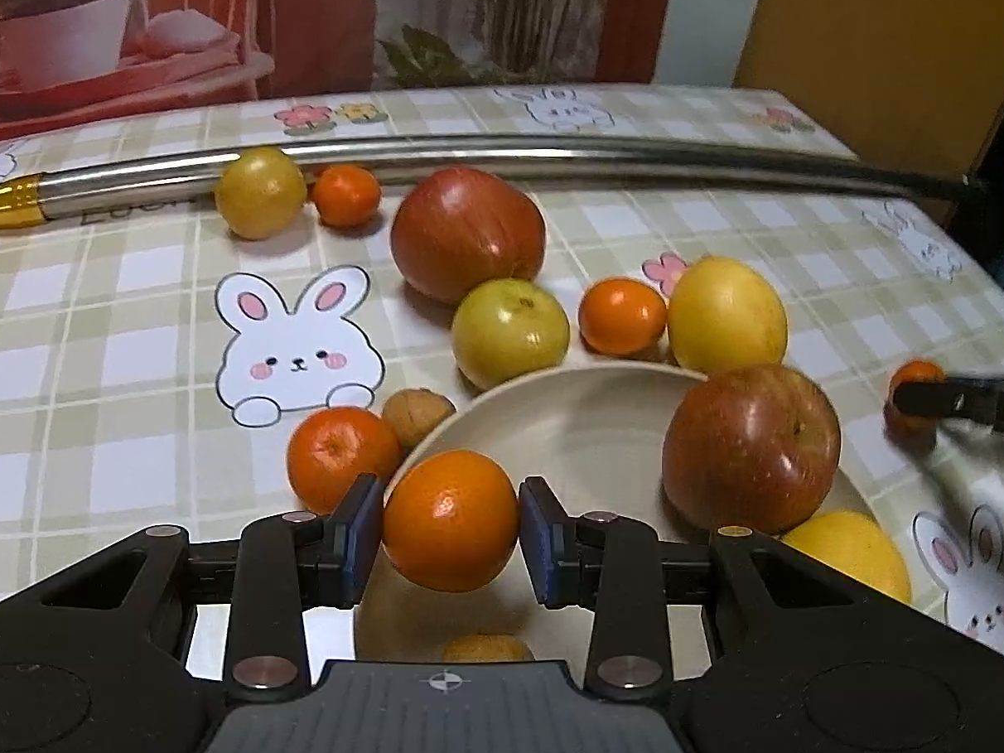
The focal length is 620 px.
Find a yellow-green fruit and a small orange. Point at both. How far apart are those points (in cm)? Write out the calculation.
Yellow-green fruit: at (263, 187), depth ≈ 29.1 cm
Small orange: at (451, 516), depth ≈ 13.8 cm
Offset in the image plane ≈ 14.8 cm
Depth offset = 29.1 - 13.8 = 15.3 cm
Total distance = √(offset in the image plane² + depth offset²) = √(14.8² + 15.3²) = 21.3 cm
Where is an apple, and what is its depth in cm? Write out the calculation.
Pixel: (507, 330)
Edges: (452, 347), (563, 308)
Apparent size = √((563 - 452)² + (347 - 308)²) = 118 px
Physical size ≈ 4.6 cm
Depth = focal length · physical size / apparent size = 620 · 4.6 / 118 = 24.2 cm
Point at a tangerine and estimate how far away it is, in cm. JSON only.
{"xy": [622, 315], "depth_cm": 26.3}
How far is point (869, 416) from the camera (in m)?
0.266
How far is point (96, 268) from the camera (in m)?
0.290
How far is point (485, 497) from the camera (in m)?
0.142
